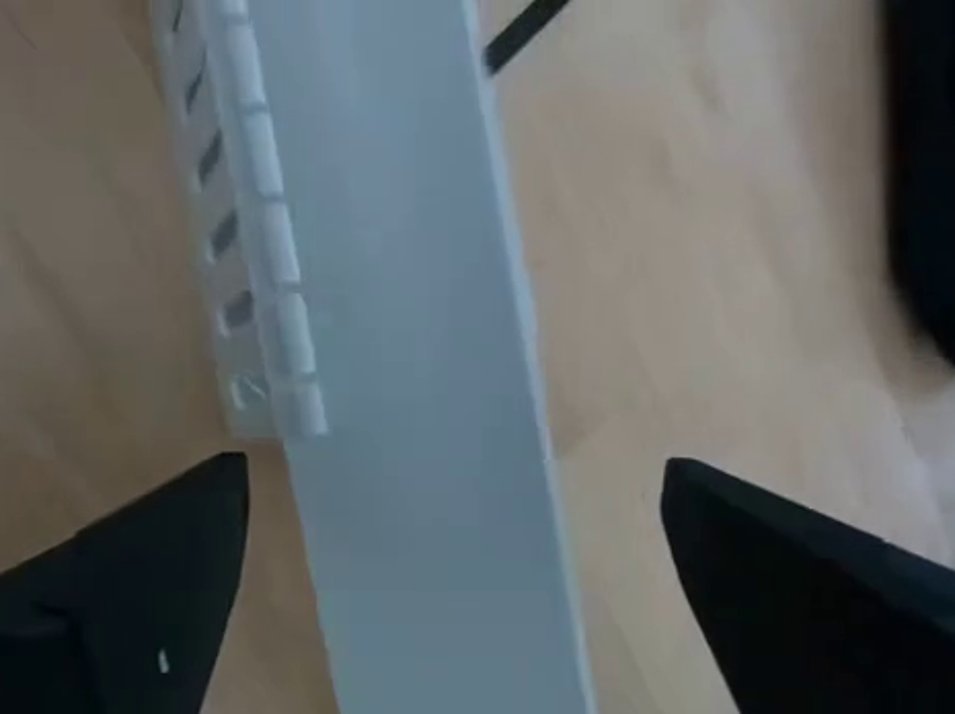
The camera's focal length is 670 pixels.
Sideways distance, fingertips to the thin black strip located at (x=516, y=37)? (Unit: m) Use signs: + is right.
+0.027
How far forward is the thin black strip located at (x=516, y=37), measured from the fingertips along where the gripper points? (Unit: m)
0.121
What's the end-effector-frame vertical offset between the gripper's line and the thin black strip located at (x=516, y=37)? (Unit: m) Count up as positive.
+0.078
